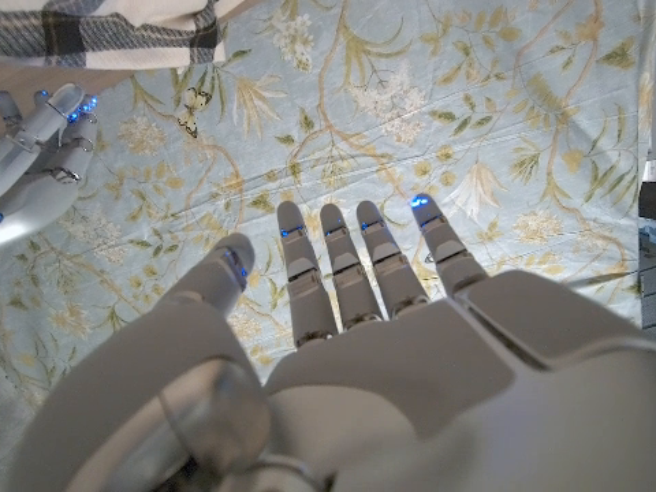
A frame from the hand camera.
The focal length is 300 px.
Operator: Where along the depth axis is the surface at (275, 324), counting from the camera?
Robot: 28.6 in
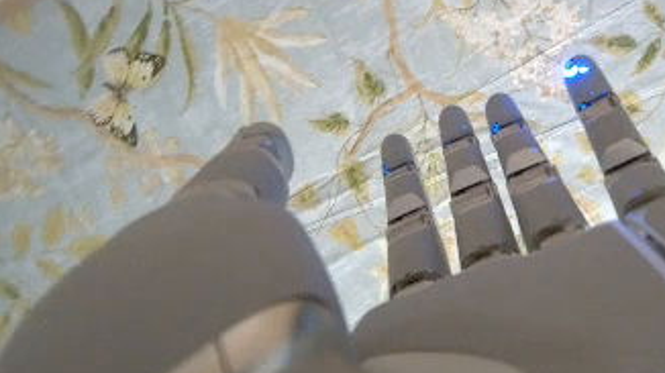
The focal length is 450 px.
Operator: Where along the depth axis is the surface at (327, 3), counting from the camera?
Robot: 17.1 in
